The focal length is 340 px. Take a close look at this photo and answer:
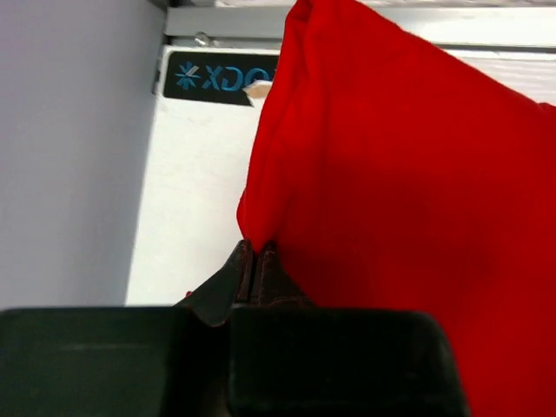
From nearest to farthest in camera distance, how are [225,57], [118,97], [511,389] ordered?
[511,389] < [225,57] < [118,97]

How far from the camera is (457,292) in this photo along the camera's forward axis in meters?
0.16

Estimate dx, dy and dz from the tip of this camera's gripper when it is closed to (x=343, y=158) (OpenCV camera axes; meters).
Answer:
(0.040, -0.042, 0.014)

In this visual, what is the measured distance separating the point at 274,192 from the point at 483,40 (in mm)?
145

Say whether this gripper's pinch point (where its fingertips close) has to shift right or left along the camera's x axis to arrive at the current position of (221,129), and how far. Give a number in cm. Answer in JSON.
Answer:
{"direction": "left", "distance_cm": 3.0}

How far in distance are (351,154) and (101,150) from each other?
0.637ft

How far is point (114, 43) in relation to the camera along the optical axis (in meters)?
0.25

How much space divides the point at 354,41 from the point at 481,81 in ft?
0.21

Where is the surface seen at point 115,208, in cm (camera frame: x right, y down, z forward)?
(-12.6, -0.3, 27.3)

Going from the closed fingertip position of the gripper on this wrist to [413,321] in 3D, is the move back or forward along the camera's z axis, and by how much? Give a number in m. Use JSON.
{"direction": "back", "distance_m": 0.116}

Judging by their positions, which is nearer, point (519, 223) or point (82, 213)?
point (519, 223)

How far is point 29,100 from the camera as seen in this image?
207 millimetres

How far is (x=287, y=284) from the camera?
0.10m

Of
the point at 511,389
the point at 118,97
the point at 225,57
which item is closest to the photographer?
the point at 511,389

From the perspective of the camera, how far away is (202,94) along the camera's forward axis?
0.24m

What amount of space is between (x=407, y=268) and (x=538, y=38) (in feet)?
0.45

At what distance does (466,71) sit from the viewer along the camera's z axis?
16.1cm

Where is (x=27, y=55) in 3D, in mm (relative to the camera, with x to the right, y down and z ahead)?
(-145, -93, 200)

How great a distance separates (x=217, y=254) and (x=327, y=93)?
131 mm

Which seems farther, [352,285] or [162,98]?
[162,98]

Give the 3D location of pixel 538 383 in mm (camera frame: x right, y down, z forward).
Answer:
(119, 77, 151)

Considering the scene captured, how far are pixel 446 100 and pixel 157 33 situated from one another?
0.22m

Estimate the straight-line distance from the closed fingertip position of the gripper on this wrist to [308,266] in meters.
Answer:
0.02

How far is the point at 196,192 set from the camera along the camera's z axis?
246mm

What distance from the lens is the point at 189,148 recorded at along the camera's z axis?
24.8 centimetres

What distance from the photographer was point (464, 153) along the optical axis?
0.522ft

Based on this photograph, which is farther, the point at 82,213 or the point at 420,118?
the point at 82,213
